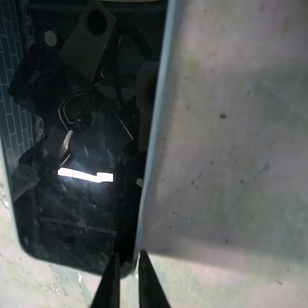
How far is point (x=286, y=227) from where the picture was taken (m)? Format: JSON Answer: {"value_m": 0.093}
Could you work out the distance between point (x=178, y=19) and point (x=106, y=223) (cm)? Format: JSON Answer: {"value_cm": 9.4}
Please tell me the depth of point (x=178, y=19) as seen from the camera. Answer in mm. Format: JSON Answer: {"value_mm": 69}
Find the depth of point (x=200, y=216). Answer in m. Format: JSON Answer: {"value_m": 0.093}
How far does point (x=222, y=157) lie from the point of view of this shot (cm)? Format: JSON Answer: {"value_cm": 8.4}
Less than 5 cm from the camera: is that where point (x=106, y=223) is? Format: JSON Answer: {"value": false}
